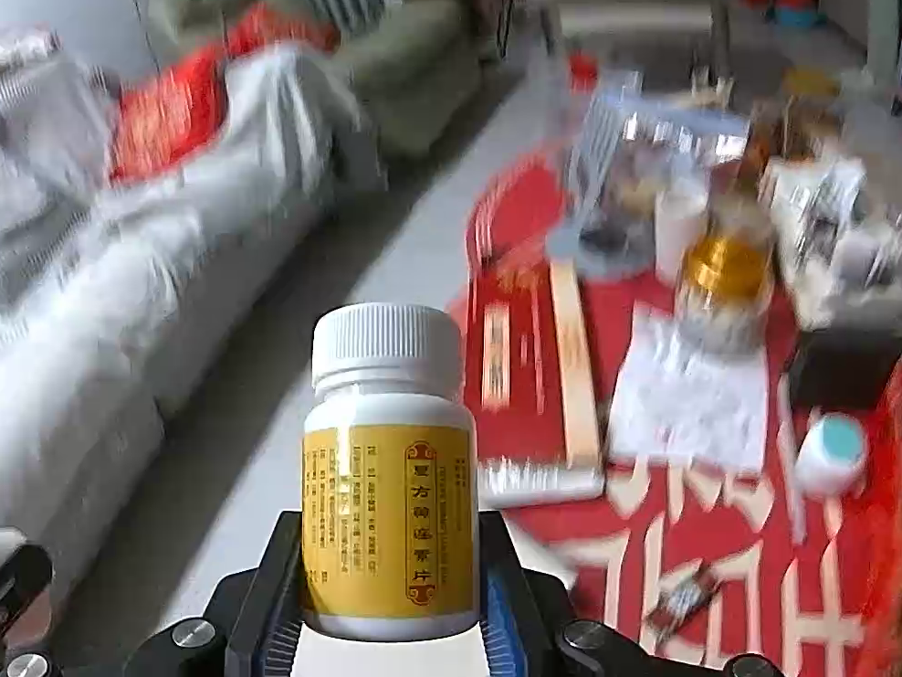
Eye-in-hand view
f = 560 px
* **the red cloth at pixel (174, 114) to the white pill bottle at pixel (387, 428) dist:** 60 in
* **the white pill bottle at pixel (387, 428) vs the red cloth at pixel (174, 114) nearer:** The white pill bottle
